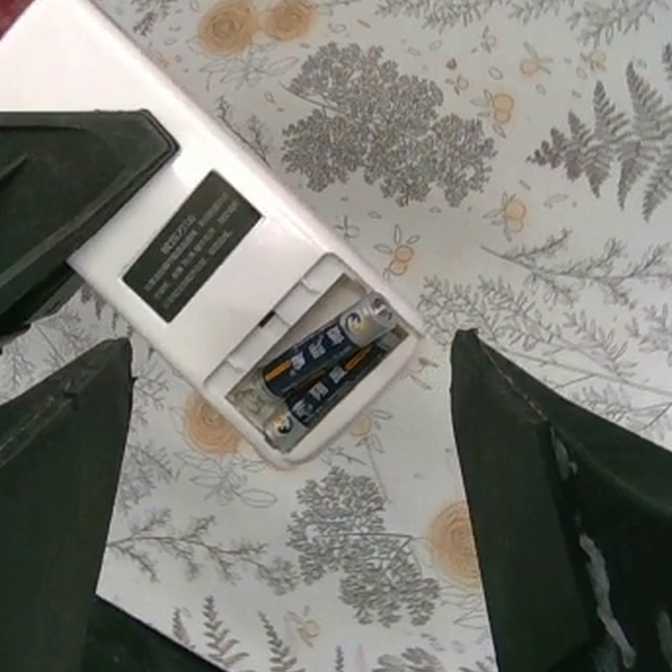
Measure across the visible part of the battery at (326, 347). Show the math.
True span ≈ 3.8 cm
Opposite edges: (264, 389), (389, 306)
Span in the image = √((389 - 264)² + (389 - 306)²) = 150 px
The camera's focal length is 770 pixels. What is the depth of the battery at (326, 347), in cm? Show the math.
Distance = focal length · true span / span in the image = 770 · 3.8 / 150 = 19.5 cm
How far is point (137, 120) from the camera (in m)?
0.183
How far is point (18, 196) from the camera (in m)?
0.187
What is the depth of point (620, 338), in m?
0.360
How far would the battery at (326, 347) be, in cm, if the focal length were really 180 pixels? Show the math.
Distance = focal length · true span / span in the image = 180 · 3.8 / 150 = 4.6 cm
